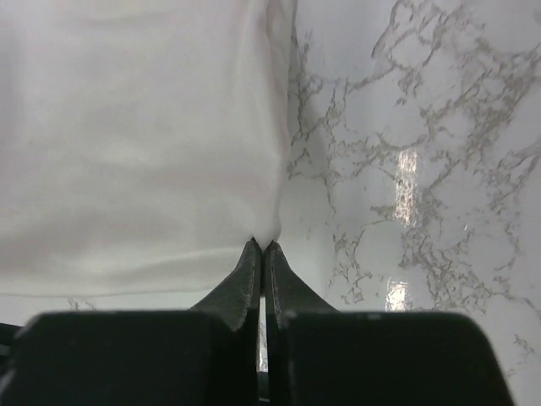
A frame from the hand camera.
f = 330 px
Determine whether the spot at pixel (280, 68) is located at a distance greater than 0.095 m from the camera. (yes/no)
Yes.
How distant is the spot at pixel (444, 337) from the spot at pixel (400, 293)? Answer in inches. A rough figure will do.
6
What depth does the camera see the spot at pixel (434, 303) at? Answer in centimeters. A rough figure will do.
18
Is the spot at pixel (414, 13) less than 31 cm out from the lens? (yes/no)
Yes.
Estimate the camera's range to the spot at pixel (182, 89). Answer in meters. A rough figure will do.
0.18
